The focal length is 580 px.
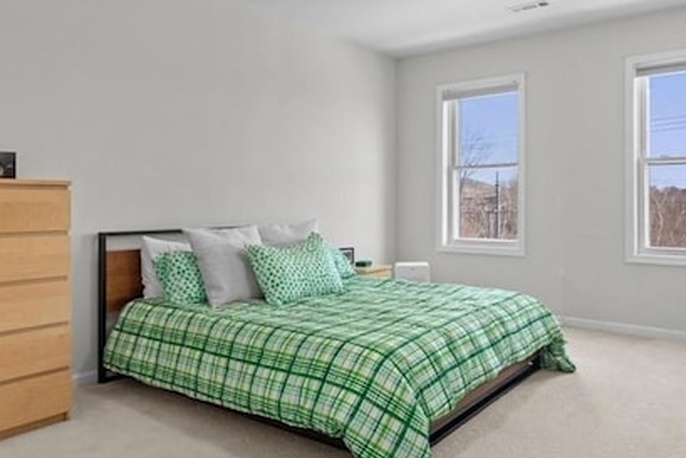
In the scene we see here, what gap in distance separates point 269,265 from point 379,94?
3110 mm

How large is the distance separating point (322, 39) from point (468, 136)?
1768mm

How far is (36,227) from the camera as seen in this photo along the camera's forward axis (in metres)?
2.79

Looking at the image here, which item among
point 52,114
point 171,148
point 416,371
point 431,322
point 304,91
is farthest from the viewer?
point 304,91

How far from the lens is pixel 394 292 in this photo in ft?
12.6

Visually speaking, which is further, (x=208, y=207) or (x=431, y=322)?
(x=208, y=207)

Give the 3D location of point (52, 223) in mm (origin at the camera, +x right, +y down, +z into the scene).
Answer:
(-1420, -24, 2853)

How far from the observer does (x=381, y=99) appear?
6057mm

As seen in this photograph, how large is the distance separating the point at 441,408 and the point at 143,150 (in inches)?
101

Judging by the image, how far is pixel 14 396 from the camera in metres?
2.71

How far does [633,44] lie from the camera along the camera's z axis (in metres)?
4.81

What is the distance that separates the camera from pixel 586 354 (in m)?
4.18

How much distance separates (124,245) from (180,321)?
90cm

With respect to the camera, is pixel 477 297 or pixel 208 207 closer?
pixel 477 297

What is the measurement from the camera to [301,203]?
5069 mm

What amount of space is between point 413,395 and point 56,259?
186 cm

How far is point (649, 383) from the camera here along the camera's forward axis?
3.51m

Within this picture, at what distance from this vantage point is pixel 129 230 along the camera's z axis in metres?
3.78

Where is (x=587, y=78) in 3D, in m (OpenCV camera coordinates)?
(2.13, -1.31, 5.05)

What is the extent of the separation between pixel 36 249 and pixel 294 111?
8.79 ft

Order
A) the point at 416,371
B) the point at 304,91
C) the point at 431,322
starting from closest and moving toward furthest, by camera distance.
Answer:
the point at 416,371
the point at 431,322
the point at 304,91

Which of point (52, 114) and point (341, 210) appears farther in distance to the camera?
point (341, 210)

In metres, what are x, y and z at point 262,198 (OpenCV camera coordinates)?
(-0.65, -0.24, 4.71)
